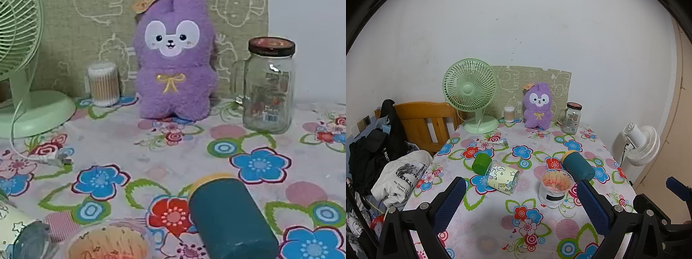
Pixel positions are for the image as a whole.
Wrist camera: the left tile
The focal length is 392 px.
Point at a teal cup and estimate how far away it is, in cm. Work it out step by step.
Position in the image: (232, 227)
Endpoints: (202, 242), (262, 214)
Size in the image = sqrt((262 - 202)^2 + (242 - 214)^2) = 66 px
Real size: about 6.3 cm
Distance = focal length * real size / size in the image = 392 * 6.3 / 66 = 37.4 cm
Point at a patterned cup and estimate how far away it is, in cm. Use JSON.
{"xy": [4, 237], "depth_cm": 33.4}
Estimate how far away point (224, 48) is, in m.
0.70
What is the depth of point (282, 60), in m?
0.55
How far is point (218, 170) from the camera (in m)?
0.53
